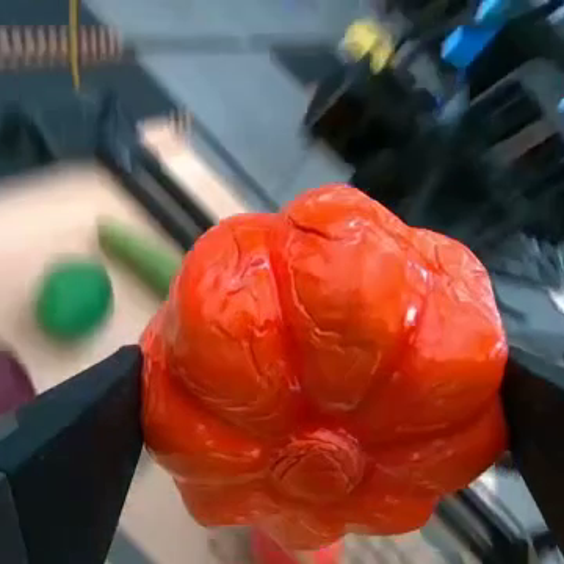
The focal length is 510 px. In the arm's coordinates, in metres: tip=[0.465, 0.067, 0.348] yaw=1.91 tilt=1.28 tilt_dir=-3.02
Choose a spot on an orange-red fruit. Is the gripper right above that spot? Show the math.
Orange-red fruit: at (326, 364)
Spot straight below the gripper: (320, 375)
Error right in the picture ≈ -0.016 m
Error up in the picture ≈ -0.019 m, ignoring height (the point only appears above the landing spot because of the viewpoint)
Picture right, in the arm's axes = (cos(yaw), sin(yaw)) = (cos(1.91), sin(1.91)) = (-0.333, 0.943)
Picture up, in the arm's axes = (-sin(yaw), cos(yaw)) = (-0.943, -0.333)
Move = error right · picture right + error up · picture up = -0.016 · (-0.333, 0.943) + (-0.019) · (-0.943, -0.333) = (0.023, -0.009) m
New position = tip + move = (0.465, 0.067) + (0.023, -0.009) = (0.488, 0.058) m
Length of the move = √(0.023² + (-0.009)²) = 0.025 m
Lined up (within 0.02 m)? 0.025 ≥ 0.02, so no
